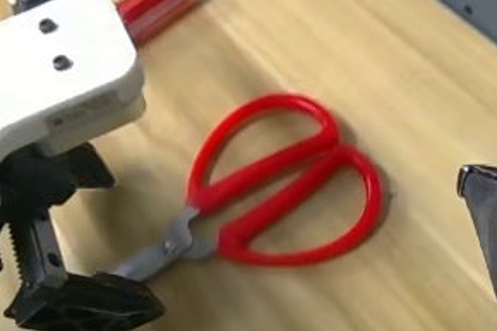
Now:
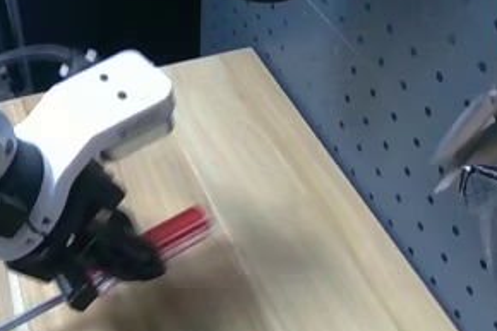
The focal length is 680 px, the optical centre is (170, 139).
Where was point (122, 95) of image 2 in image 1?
moved
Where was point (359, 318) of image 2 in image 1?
[335, 19]
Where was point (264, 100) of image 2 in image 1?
out of view
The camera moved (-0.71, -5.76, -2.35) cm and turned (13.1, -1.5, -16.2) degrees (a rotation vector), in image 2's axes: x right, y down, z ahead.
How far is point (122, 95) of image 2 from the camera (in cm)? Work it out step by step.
Same point in image 1: it moved, so can't triangulate
Depth ≈ 33.3 cm
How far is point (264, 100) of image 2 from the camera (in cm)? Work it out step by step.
Same point in image 1: out of view, so can't triangulate
Depth ≈ 55.0 cm
